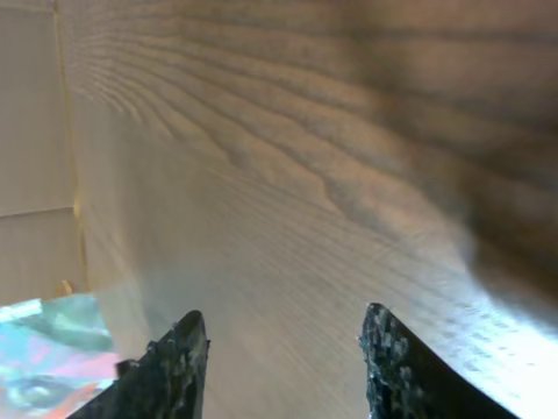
- depth of the point at (186, 42)
[1] 0.478m [2] 0.057m [3] 0.115m [4] 0.235m
- [4]
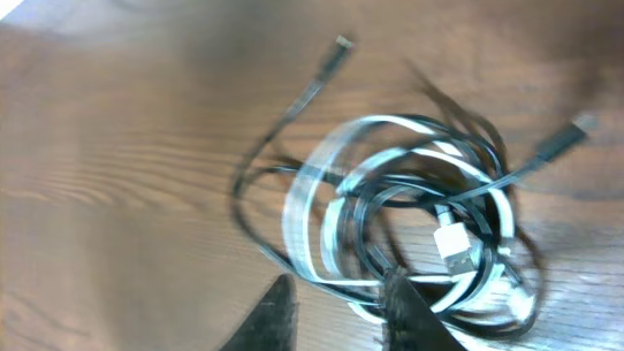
- depth of the point at (471, 248)
[1] 0.196m [2] 0.098m [3] 0.392m [4] 0.782m
- [1]
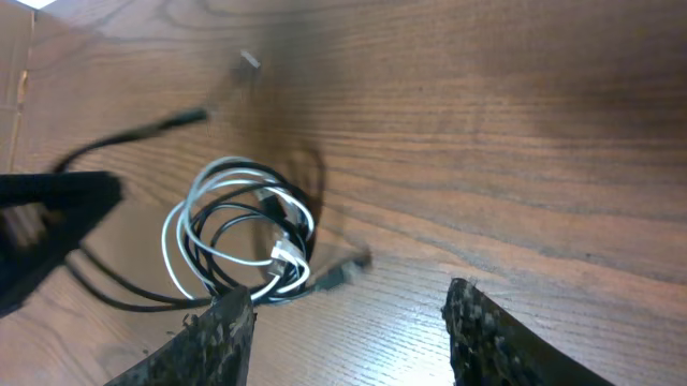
- depth of the point at (537, 305)
[1] 0.198m [2] 0.048m [3] 0.024m [4] 0.098m
- [1]
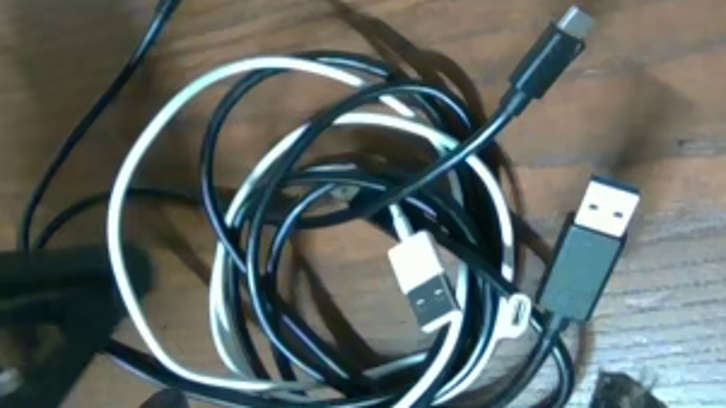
- depth of the point at (109, 90)
[1] 0.313m [2] 0.169m [3] 0.091m [4] 0.581m
- [1]
